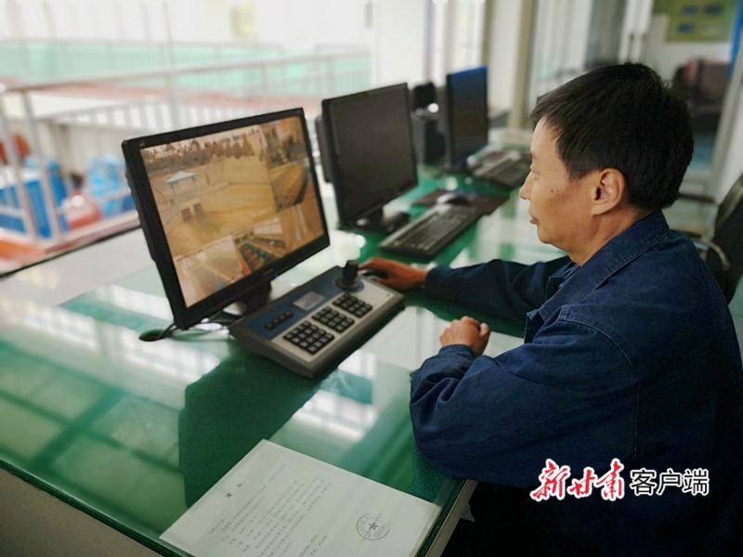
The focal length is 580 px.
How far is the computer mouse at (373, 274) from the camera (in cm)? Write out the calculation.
Edges: (359, 271), (387, 275)
True size ~ 7.0 cm
Apparent size = sqrt((387 - 359)**2 + (275 - 271)**2) = 28 px
Depth = focal length * true size / apparent size = 580 * 7.0 / 28 = 145.0 cm
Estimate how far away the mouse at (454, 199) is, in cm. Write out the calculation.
Edges: (437, 199), (471, 200)
True size ~ 12.2 cm
Apparent size = sqrt((471 - 437)**2 + (200 - 199)**2) = 34 px
Depth = focal length * true size / apparent size = 580 * 12.2 / 34 = 208.1 cm
